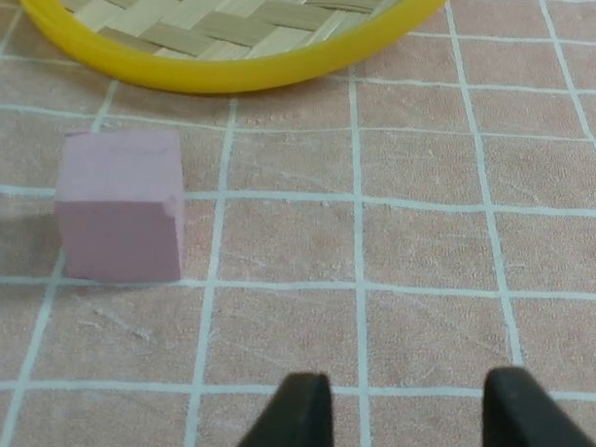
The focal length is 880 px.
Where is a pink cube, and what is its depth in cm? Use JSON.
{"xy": [121, 174], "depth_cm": 26.4}
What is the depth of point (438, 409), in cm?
25.4
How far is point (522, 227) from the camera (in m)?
0.31
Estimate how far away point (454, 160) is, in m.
0.34
